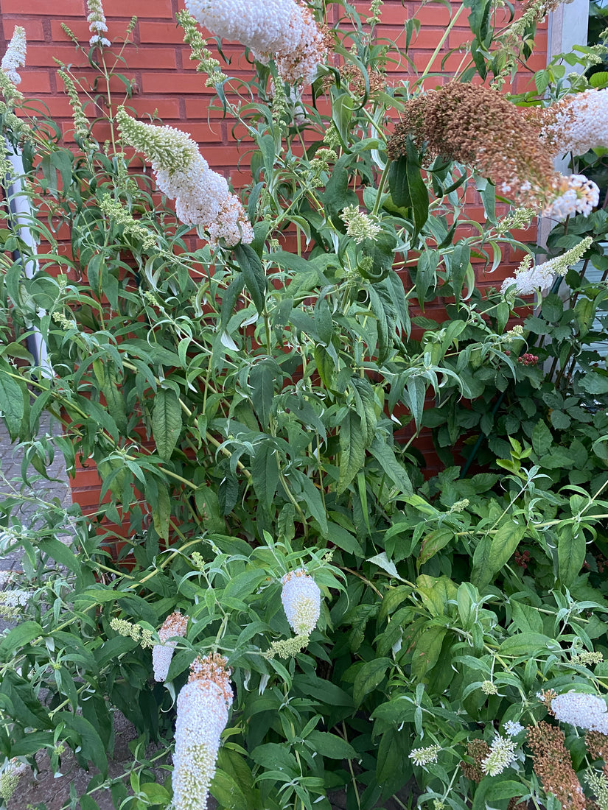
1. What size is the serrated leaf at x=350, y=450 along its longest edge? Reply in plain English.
The estimated length of the serrated leaf at x=350, y=450 is 144 mm.
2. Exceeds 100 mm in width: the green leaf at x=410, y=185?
No.
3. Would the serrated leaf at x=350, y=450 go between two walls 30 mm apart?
No.
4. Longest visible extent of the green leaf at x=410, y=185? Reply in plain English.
The physical length of the green leaf at x=410, y=185 comes to roughly 129 mm.
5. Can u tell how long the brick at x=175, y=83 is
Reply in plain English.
In real life, the brick at x=175, y=83 is about 200 mm long.
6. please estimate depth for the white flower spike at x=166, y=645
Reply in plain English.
The z-distance from the camera to the white flower spike at x=166, y=645 is 919 mm.
